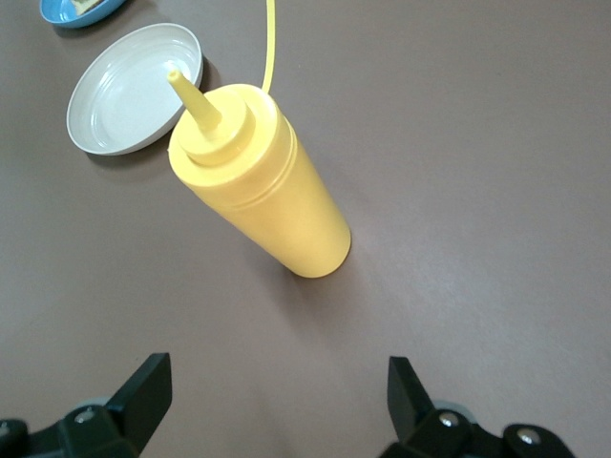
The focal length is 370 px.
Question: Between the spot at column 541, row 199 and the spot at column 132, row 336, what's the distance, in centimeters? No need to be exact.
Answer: 37cm

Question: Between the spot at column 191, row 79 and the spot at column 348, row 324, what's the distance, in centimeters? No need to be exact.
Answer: 35cm

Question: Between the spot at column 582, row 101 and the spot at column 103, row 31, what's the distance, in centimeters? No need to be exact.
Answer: 64cm

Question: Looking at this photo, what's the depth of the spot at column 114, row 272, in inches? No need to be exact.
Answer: 15in

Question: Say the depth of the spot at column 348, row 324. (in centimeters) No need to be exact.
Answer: 29cm

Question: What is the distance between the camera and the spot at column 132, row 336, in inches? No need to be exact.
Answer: 14in

